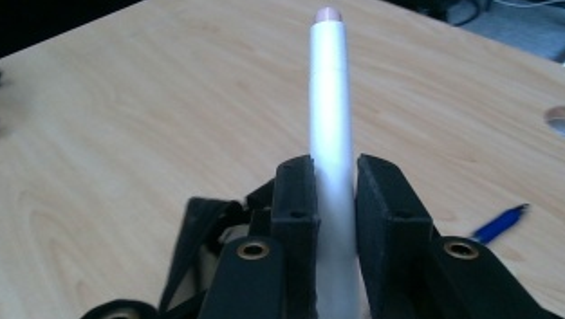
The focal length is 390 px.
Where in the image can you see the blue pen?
[499, 226]

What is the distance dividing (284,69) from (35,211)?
274 millimetres

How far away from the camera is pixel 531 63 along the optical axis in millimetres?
409

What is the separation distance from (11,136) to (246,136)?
236 millimetres

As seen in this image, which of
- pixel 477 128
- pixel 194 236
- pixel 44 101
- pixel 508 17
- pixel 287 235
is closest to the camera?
pixel 287 235

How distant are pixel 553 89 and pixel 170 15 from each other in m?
0.474

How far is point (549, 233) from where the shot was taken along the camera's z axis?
0.270m

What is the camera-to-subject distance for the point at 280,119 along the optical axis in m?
0.378

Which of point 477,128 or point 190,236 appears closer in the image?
point 190,236

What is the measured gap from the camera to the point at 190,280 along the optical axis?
19.8 centimetres

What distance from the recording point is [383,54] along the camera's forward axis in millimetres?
442

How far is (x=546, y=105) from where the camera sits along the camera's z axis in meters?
0.363

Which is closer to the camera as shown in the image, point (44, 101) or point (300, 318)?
point (300, 318)

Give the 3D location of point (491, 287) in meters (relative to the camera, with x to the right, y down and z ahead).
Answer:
(0.033, 0.020, 0.060)

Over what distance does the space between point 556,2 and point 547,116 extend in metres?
1.769

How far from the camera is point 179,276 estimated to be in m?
0.191

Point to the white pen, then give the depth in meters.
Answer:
(329, 92), 0.128 meters

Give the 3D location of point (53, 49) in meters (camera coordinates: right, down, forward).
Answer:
(-0.291, -0.140, 0.510)

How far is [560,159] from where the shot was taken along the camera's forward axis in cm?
31.5
